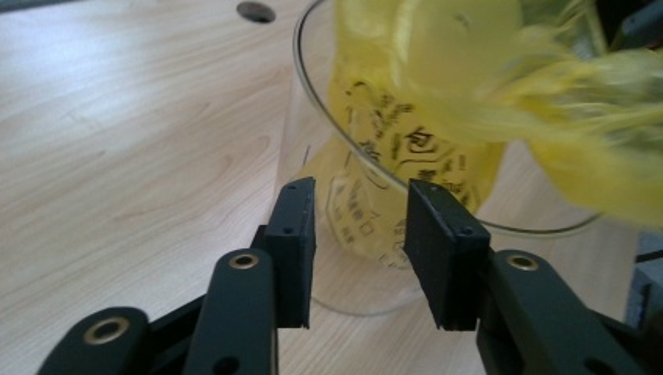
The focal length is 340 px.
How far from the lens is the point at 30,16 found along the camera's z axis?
1.046 ft

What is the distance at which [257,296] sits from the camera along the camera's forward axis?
6.1 cm

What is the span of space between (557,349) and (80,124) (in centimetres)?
33.0

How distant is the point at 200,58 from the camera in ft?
1.154

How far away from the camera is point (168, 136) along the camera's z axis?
286 mm

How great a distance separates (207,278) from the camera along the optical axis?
231 millimetres

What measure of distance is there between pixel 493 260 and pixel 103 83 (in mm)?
346

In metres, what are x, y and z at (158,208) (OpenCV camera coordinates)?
(-0.127, 0.015, 0.249)

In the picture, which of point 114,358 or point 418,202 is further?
point 418,202

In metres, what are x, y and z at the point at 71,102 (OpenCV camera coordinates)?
(-0.216, -0.071, 0.279)

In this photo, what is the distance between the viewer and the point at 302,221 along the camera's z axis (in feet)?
0.271

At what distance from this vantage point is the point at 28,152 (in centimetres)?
24.5

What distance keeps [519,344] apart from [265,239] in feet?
0.174

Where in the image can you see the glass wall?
(352,235)

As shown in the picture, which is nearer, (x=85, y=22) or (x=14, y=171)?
(x=14, y=171)

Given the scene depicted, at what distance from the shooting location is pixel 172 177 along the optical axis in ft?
0.872

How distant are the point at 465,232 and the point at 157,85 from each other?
0.325m

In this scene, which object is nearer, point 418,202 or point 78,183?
point 418,202
